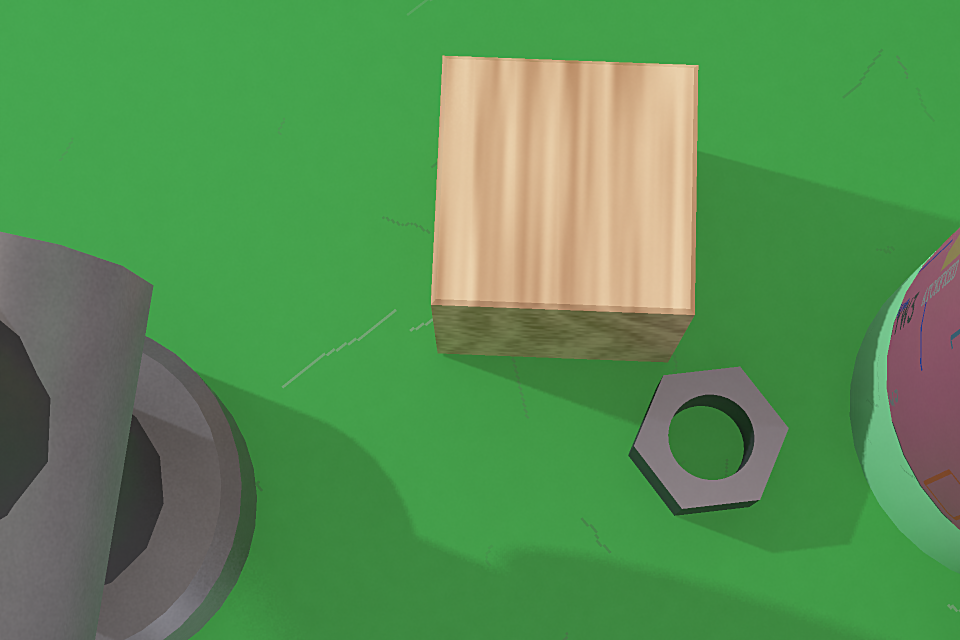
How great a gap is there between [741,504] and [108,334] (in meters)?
0.17

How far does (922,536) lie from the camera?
40.4cm

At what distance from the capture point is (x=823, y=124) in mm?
437

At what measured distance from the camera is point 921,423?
359 mm

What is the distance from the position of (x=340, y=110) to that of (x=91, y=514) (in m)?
0.17

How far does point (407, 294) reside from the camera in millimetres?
428

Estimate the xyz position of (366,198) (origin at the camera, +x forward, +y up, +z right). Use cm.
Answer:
(43.4, 3.1, -2.9)

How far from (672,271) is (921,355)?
0.182ft

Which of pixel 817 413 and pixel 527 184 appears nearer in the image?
pixel 527 184

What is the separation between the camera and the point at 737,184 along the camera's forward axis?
43.4 cm

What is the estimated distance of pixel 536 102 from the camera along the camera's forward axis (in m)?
0.38

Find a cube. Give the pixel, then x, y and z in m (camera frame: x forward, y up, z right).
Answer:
[565,208], at (0.373, 0.024, 0.019)

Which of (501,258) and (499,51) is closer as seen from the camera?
(501,258)

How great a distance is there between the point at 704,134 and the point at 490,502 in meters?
0.11

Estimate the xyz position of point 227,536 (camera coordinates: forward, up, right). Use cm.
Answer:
(38.3, -4.9, -5.7)

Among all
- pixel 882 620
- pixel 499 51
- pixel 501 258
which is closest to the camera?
pixel 501 258

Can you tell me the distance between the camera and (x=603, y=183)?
375 millimetres

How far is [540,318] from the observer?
37.9cm
